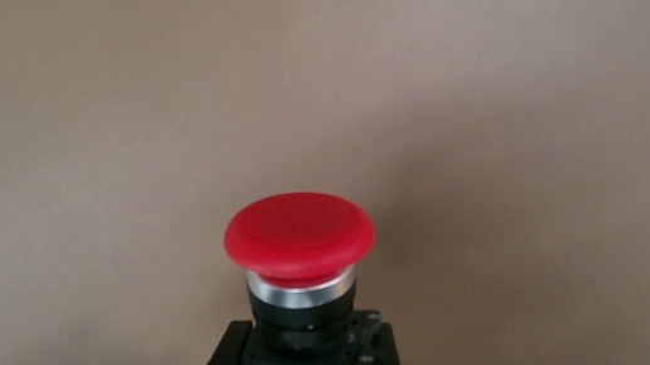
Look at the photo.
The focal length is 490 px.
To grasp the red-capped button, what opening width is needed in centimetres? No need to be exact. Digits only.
4
